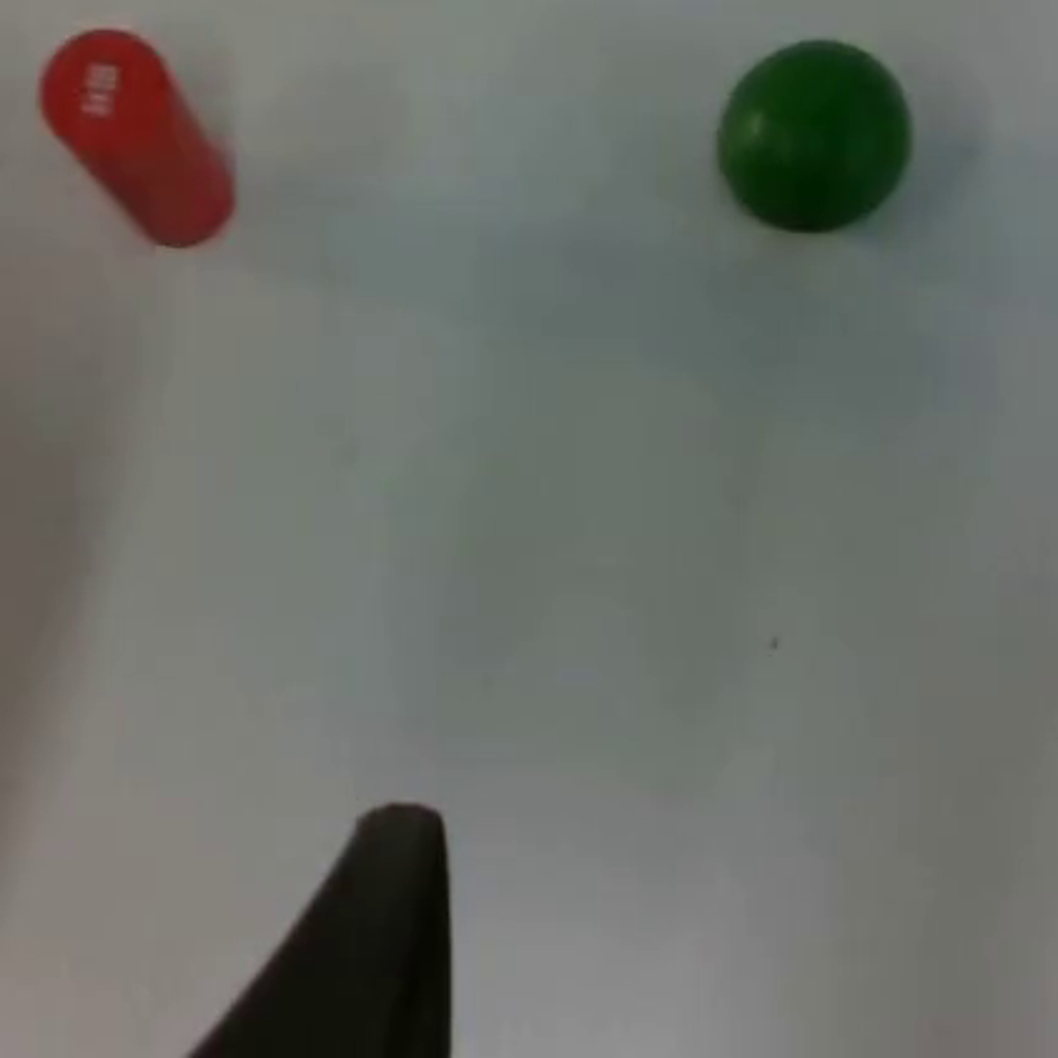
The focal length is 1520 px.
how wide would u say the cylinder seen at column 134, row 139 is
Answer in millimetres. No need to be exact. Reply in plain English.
That'd be about 26 mm.
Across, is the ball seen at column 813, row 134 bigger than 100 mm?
no
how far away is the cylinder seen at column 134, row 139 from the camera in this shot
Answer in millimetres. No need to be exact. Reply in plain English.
335 mm or so.
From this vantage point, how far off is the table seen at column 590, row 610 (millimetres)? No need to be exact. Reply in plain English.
It's roughly 366 mm from the lens.
